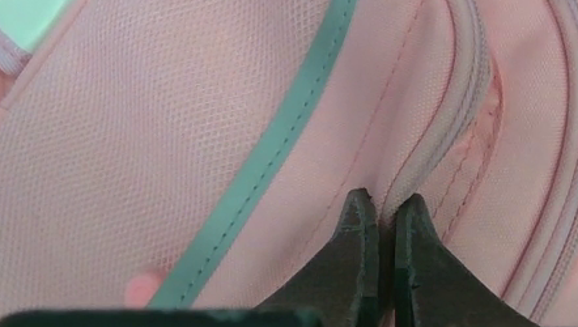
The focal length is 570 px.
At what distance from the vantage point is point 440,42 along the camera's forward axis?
0.148m

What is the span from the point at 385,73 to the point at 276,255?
0.062 meters

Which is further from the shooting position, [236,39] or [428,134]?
[236,39]

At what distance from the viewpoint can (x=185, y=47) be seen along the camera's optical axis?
0.184m

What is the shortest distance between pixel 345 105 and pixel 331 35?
0.84 inches

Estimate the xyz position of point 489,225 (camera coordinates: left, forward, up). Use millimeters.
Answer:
(-55, 149, -17)

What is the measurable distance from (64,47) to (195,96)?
0.048 metres

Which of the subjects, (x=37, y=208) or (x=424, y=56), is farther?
(x=37, y=208)

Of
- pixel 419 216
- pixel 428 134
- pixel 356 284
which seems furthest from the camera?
pixel 428 134

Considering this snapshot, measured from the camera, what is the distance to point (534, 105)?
0.490 ft

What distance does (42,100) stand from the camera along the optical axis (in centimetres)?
19.6

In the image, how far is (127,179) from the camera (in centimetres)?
18.9

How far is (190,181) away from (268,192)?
26mm

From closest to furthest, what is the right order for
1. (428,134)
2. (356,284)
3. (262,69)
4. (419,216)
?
(356,284)
(419,216)
(428,134)
(262,69)

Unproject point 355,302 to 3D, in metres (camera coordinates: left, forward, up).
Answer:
(-0.009, 0.080, -0.019)

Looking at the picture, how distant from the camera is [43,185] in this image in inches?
7.71

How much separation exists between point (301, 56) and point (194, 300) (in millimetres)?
79

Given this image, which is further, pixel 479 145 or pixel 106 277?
pixel 106 277

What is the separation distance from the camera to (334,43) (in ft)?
0.548

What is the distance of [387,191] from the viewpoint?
0.141 m

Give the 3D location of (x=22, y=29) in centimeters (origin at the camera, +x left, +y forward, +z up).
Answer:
(8.8, 20.7, 4.6)

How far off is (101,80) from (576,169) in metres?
0.148

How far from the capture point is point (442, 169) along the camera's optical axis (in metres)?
0.151
